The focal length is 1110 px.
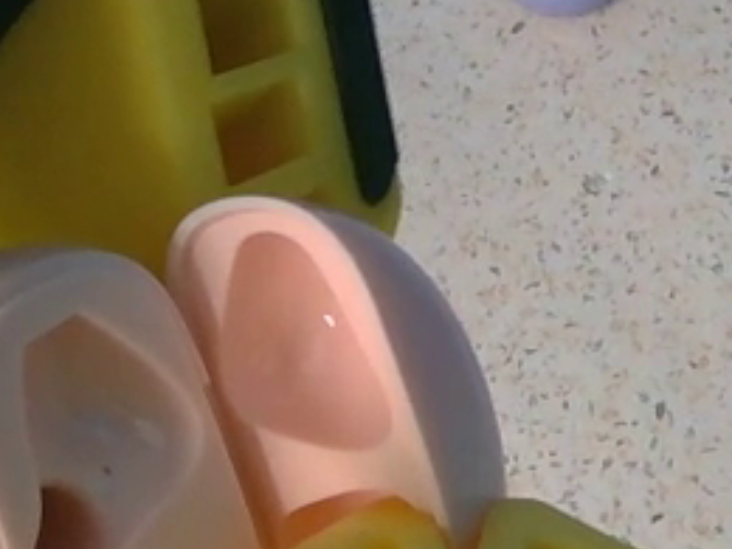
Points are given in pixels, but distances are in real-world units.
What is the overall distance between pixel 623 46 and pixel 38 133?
275 mm

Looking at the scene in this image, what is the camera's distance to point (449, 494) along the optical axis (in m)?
0.09

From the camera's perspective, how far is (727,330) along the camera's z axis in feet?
1.03

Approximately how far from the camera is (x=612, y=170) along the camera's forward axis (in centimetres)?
34.0

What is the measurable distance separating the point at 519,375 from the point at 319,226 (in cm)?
26.0

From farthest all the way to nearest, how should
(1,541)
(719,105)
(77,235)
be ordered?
(719,105), (77,235), (1,541)

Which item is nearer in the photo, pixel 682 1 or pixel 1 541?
pixel 1 541

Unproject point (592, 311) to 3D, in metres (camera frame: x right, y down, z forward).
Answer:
(0.069, 0.011, 0.331)

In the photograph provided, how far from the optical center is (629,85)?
1.130 feet

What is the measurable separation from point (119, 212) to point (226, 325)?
0.02m

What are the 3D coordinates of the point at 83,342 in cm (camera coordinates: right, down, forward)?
(-2.1, 0.5, 8.6)

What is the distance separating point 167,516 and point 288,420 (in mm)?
12

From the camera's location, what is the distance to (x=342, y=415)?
88 millimetres

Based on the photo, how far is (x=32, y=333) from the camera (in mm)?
81

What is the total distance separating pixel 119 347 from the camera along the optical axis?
0.286 ft

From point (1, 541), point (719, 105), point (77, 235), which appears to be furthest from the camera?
point (719, 105)

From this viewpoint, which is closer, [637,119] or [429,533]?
[429,533]

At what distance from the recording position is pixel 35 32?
10.0 cm

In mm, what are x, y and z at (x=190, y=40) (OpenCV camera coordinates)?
(-15, -20, 92)

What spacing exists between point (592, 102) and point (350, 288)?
0.28m

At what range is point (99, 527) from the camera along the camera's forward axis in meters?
0.09

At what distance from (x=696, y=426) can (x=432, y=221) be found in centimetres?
10.7
